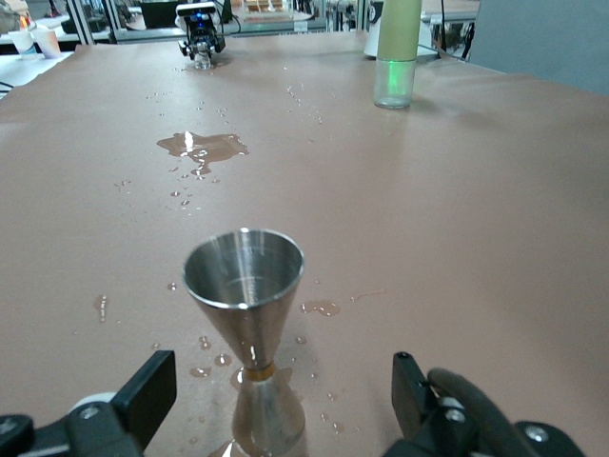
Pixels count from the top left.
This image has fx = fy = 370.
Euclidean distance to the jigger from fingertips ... 4.7 centimetres
